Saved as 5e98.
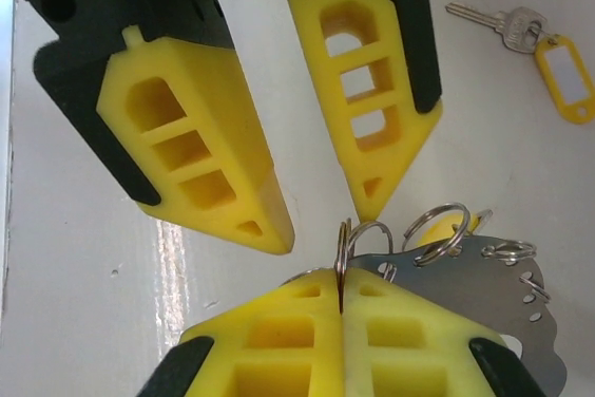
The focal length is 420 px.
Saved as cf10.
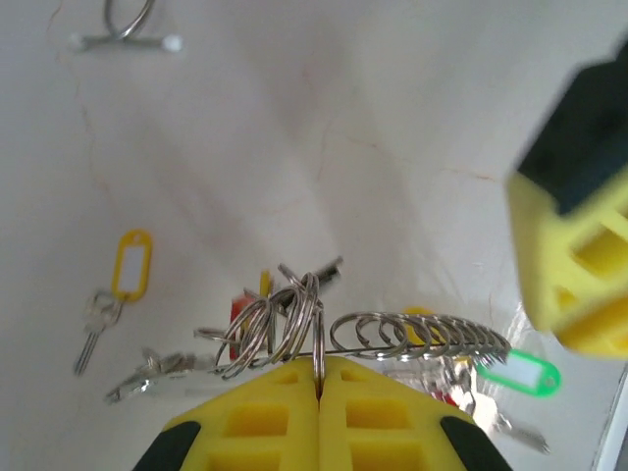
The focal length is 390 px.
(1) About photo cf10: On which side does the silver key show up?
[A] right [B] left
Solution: [B] left
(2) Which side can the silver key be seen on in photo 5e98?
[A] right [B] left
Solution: [A] right
